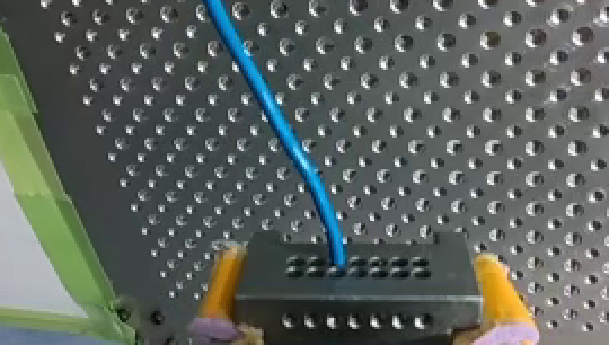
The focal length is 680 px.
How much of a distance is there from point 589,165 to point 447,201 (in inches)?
3.06

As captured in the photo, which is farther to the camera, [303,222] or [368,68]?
[303,222]

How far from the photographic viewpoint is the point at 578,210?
1.139 ft

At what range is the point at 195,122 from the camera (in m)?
0.383

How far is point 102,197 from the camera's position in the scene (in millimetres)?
447

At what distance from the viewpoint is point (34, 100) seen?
410mm

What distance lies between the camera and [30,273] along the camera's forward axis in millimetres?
519

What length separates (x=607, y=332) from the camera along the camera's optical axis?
0.392 metres

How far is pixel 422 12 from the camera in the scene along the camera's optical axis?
30.0cm

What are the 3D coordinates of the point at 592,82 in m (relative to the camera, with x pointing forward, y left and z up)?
(0.295, -0.128, 0.040)

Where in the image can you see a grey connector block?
(359, 289)

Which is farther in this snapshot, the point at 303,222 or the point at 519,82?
the point at 303,222

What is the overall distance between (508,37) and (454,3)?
0.093 feet

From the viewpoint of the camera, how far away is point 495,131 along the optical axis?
327mm

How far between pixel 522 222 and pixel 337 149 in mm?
108

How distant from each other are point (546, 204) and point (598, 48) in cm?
9.4

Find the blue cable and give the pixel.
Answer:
[249, 68]

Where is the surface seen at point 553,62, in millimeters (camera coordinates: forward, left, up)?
(296, -111, 49)

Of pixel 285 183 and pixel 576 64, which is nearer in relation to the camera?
pixel 576 64
